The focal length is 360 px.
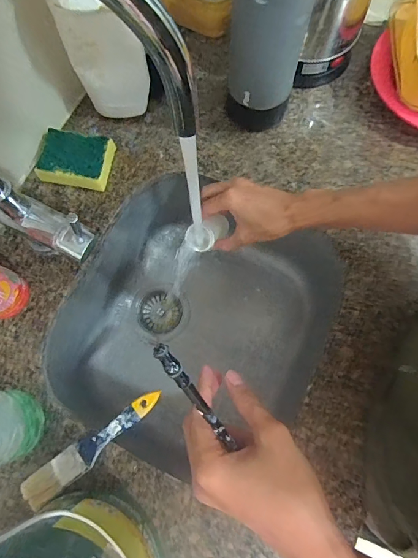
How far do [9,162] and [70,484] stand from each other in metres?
0.434

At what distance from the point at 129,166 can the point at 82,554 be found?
0.463m

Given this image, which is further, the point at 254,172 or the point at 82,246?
the point at 254,172

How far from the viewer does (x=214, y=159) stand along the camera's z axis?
54.7cm

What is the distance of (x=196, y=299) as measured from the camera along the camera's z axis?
72.1 centimetres

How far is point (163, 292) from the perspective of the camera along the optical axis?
0.738 meters

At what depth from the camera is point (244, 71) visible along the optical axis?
46.3 cm

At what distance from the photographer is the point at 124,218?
620 millimetres

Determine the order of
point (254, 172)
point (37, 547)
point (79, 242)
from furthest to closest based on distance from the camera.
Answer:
point (254, 172) → point (79, 242) → point (37, 547)

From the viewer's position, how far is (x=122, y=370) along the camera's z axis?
2.142 ft

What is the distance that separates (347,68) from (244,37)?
25.7 cm

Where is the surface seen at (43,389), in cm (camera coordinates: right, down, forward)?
(-20.8, 13.8, 45.9)

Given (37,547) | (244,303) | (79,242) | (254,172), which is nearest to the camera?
(37,547)

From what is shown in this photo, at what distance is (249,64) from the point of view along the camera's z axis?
45.1cm

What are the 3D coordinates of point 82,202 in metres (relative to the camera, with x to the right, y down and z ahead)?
(-0.184, -0.111, 0.530)

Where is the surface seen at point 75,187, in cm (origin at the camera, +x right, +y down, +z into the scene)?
(-19.7, -13.4, 53.8)

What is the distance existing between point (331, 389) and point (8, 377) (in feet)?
1.335

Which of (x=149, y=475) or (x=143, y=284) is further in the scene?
(x=143, y=284)

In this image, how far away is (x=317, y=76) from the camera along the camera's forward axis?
56.6 centimetres

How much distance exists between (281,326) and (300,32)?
1.480ft

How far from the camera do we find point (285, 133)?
56.1cm

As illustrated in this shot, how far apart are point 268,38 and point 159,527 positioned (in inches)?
22.39

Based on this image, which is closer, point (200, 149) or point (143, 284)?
point (200, 149)
